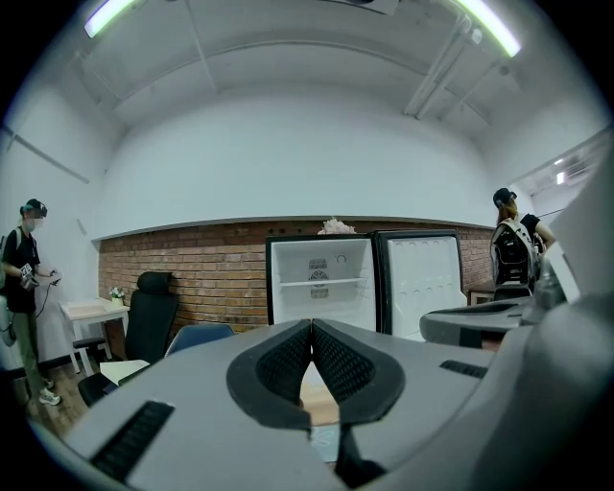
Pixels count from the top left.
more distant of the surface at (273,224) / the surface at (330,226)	the surface at (273,224)
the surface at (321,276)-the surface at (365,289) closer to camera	the surface at (365,289)
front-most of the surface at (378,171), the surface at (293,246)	the surface at (293,246)
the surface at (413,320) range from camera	459 millimetres
